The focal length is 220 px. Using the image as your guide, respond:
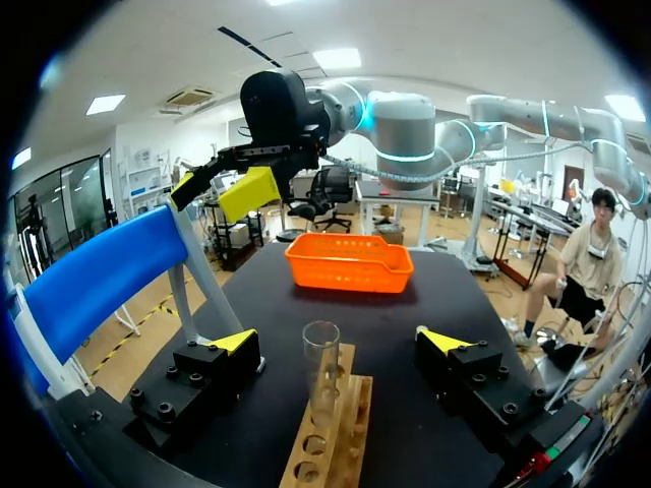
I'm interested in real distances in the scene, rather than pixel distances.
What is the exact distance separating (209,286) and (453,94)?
4.50 meters

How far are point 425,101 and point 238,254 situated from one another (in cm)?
247.4

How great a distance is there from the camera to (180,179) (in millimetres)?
2117

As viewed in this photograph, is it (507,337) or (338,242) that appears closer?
(507,337)

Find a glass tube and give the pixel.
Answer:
(320, 372)

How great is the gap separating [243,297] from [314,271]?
0.18 meters

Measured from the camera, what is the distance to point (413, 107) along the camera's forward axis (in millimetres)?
228

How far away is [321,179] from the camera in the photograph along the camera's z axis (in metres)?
2.52

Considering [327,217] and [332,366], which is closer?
[332,366]

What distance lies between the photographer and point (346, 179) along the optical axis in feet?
10.29

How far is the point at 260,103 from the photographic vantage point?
16.4 cm

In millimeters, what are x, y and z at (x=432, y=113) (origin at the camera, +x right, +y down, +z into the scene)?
(138, -201, 237)

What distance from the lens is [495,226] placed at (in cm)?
368.1

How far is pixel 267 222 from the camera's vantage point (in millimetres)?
3619

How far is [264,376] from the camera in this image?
28.6 centimetres

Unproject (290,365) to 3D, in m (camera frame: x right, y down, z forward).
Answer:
(-0.074, 0.180, 0.311)

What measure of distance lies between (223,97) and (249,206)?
4.71 m

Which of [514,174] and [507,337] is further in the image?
[514,174]
